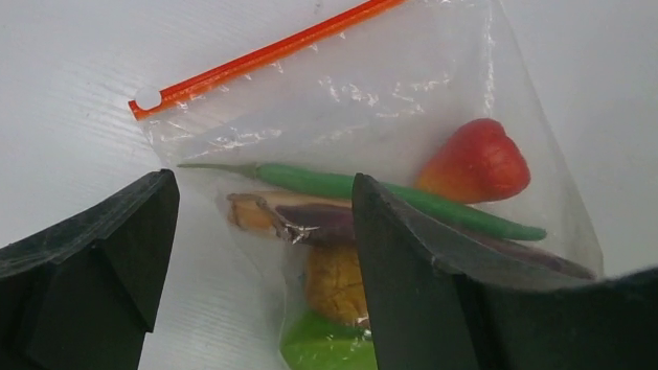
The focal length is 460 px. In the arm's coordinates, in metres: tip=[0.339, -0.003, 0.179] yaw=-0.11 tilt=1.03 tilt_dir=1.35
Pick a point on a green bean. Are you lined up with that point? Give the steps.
Green bean: at (317, 182)
Where the gripper would land if lowered vertically: (227, 185)
Offset right in the picture ≈ 0.059 m
Offset up in the picture ≈ 0.002 m
Picture right, in the arm's axes = (cos(yaw), sin(yaw)) = (cos(-0.11), sin(-0.11)) = (0.994, -0.110)
Picture up, in the arm's axes = (-sin(yaw), cos(yaw)) = (0.110, 0.994)
Move = offset right * picture right + offset up * picture up = 0.059 * (0.994, -0.110) + 0.002 * (0.110, 0.994) = (0.059, -0.005) m
New position = tip + move = (0.339, -0.003) + (0.059, -0.005) = (0.398, -0.008) m
Length of the move = sqrt(0.059^2 + (-0.005)^2) = 0.059 m
Lined up (within 0.02 m)? 0.059 >= 0.02, so no
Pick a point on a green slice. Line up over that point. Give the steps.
Green slice: at (323, 350)
Where the gripper would land if lowered vertically: (227, 185)
Offset right in the picture ≈ 0.055 m
Offset up in the picture ≈ -0.098 m
Picture right, in the arm's axes = (cos(yaw), sin(yaw)) = (cos(-0.11), sin(-0.11)) = (0.994, -0.110)
Picture up, in the arm's axes = (-sin(yaw), cos(yaw)) = (0.110, 0.994)
Move = offset right * picture right + offset up * picture up = 0.055 * (0.994, -0.110) + (-0.098) * (0.110, 0.994) = (0.044, -0.103) m
New position = tip + move = (0.339, -0.003) + (0.044, -0.103) = (0.383, -0.106) m
Length of the move = sqrt(0.044^2 + (-0.103)^2) = 0.112 m
Already lined up (within 0.02 m)? 0.112 >= 0.02, so no
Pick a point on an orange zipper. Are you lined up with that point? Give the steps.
Orange zipper: at (305, 37)
Where the gripper would land if lowered vertically: (227, 185)
Offset right in the picture ≈ 0.052 m
Offset up in the picture ≈ 0.104 m
Picture right, in the arm's axes = (cos(yaw), sin(yaw)) = (cos(-0.11), sin(-0.11)) = (0.994, -0.110)
Picture up, in the arm's axes = (-sin(yaw), cos(yaw)) = (0.110, 0.994)
Move = offset right * picture right + offset up * picture up = 0.052 * (0.994, -0.110) + 0.104 * (0.110, 0.994) = (0.063, 0.098) m
New position = tip + move = (0.339, -0.003) + (0.063, 0.098) = (0.402, 0.095) m
Length of the move = sqrt(0.063^2 + 0.098^2) = 0.117 m
Lined up (within 0.02 m)? 0.117 >= 0.02, so no
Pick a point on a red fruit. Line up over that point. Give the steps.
Red fruit: at (476, 162)
Where the gripper would land if lowered vertically: (227, 185)
Offset right in the picture ≈ 0.161 m
Offset up in the picture ≈ 0.016 m
Picture right, in the arm's axes = (cos(yaw), sin(yaw)) = (cos(-0.11), sin(-0.11)) = (0.994, -0.110)
Picture up, in the arm's axes = (-sin(yaw), cos(yaw)) = (0.110, 0.994)
Move = offset right * picture right + offset up * picture up = 0.161 * (0.994, -0.110) + 0.016 * (0.110, 0.994) = (0.162, -0.002) m
New position = tip + move = (0.339, -0.003) + (0.162, -0.002) = (0.501, -0.005) m
Length of the move = sqrt(0.162^2 + (-0.002)^2) = 0.162 m
Already lined up (within 0.02 m)? 0.162 >= 0.02, so no
